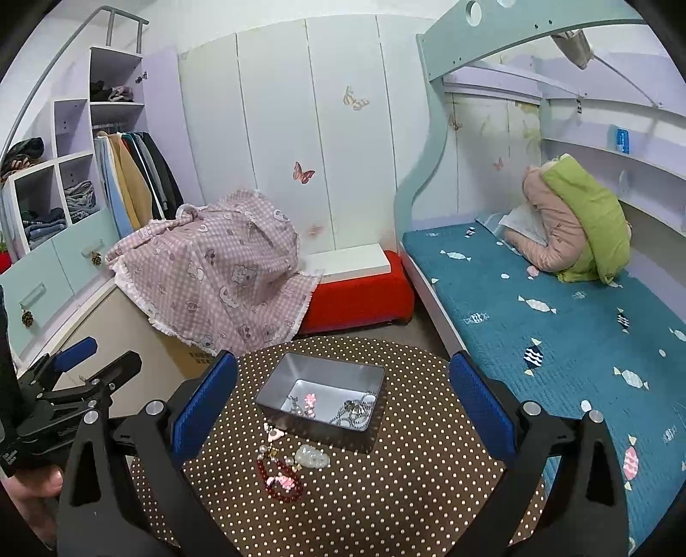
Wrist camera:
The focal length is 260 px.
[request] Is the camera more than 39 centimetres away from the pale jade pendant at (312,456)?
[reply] No.
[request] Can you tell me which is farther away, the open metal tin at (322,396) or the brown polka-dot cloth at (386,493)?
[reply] open metal tin
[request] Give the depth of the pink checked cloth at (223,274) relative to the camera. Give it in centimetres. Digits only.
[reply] 89.0
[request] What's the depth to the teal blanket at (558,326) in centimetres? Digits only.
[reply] 69.6
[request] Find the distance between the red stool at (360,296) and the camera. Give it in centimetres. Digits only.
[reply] 135.9
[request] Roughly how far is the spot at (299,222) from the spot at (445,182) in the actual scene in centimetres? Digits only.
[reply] 90.9
